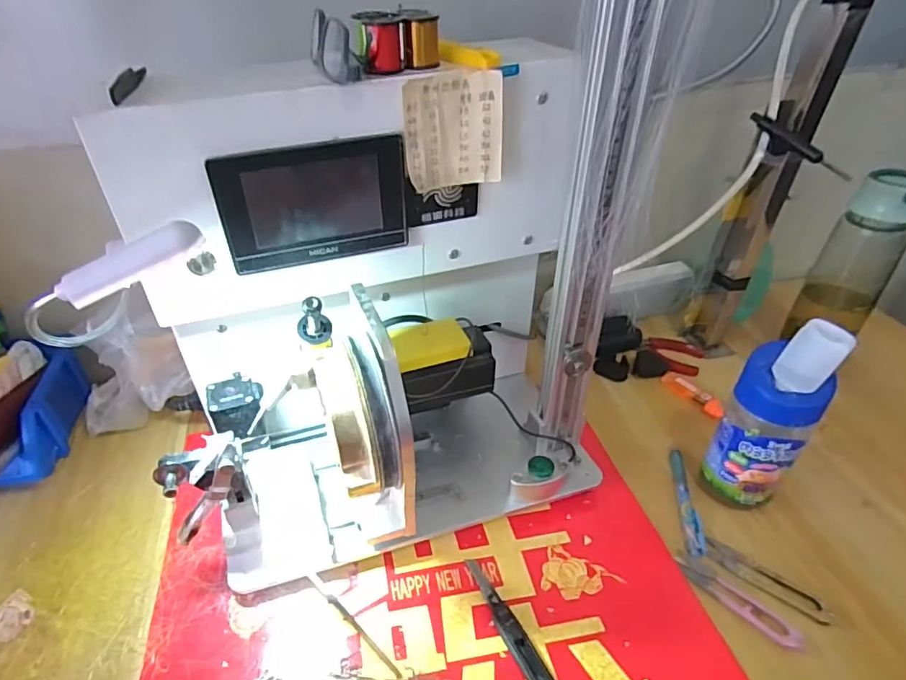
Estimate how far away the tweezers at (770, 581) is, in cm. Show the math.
Edge pixels: (707, 546), (832, 619)
True size across the line of sight ≈ 11.9 cm
Size in the image = √((832 - 707)² + (619 - 546)²) = 145 px
Focal length ≈ 540 px
Distance from the camera = focal length · true size / size in the image = 540 · 11.9 / 145 = 44.3 cm
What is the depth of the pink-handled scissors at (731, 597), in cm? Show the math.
Edge pixels: (677, 555), (799, 650)
True size across the line of sight ≈ 12.4 cm
Size in the image = √((799 - 677)² + (650 - 555)²) = 155 px
Distance from the camera = focal length · true size / size in the image = 540 · 12.4 / 155 = 43.2 cm
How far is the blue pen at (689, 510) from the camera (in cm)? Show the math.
Edge pixels: (677, 449), (699, 557)
True size across the line of sight ≈ 10.2 cm
Size in the image = √((699 - 677)² + (557 - 449)²) = 110 px
Distance from the camera = focal length · true size / size in the image = 540 · 10.2 / 110 = 50.1 cm
